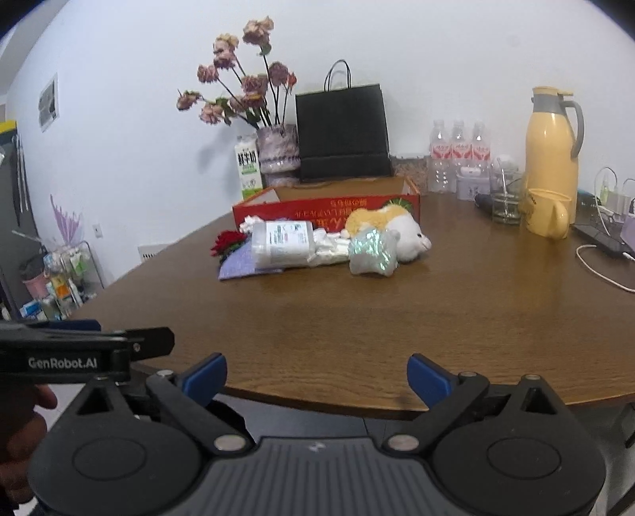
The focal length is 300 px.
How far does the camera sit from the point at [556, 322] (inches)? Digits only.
9.0
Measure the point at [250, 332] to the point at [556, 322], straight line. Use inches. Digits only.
12.6
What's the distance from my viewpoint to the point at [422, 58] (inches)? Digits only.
25.3
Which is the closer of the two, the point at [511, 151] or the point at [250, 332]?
point at [250, 332]
